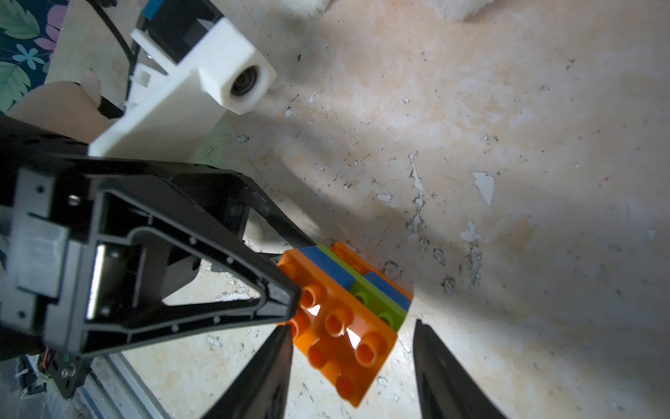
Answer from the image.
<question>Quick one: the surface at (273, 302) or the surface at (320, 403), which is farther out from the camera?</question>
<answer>the surface at (320, 403)</answer>
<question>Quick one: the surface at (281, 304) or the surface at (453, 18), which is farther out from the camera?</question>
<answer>the surface at (453, 18)</answer>
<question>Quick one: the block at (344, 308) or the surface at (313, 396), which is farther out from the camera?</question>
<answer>the surface at (313, 396)</answer>
